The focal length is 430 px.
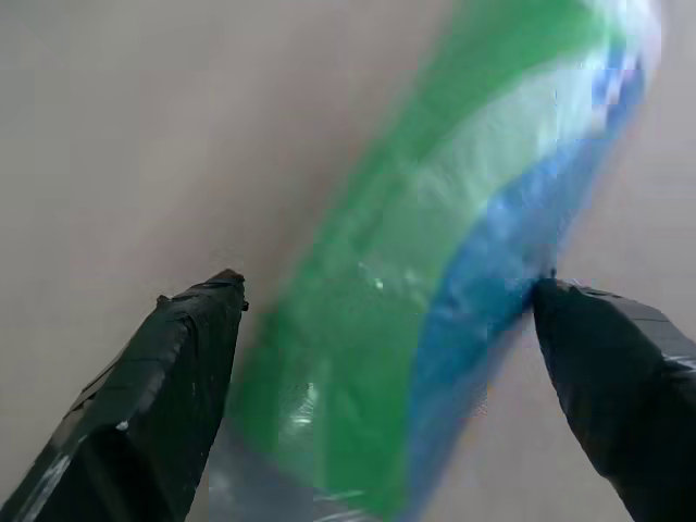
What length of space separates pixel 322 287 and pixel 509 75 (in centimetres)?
5.8

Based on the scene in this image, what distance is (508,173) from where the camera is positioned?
8.3 centimetres

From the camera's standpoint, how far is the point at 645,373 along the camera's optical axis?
6.3 centimetres

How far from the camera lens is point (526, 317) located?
92mm

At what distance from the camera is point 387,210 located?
0.281 ft

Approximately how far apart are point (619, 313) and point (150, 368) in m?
0.076

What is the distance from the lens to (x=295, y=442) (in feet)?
0.274

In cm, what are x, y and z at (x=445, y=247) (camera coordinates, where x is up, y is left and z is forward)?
(0.2, -1.9, 8.0)

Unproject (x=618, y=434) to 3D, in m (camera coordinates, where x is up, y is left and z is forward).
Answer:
(-0.028, -0.045, 0.069)

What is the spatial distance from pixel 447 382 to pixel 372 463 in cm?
2.1

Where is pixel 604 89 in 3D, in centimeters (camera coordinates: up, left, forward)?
(3.7, -5.7, 9.2)

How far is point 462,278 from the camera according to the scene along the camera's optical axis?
8.1cm

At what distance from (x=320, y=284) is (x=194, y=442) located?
0.123ft

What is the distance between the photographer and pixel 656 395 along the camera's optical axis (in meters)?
0.061

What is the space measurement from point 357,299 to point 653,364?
0.047 meters

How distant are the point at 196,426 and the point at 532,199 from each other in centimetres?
7.5

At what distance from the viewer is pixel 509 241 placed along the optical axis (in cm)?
8.4

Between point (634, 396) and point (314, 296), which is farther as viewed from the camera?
point (314, 296)

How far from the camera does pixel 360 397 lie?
0.254ft
